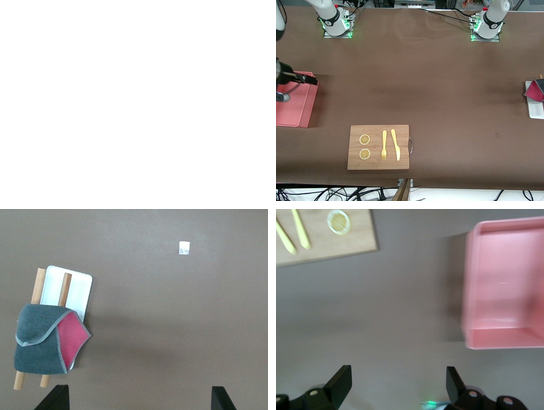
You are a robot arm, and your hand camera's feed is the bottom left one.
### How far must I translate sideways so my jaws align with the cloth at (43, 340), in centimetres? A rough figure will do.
20 cm to the left.

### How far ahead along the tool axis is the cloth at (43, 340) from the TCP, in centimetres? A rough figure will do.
28 cm.

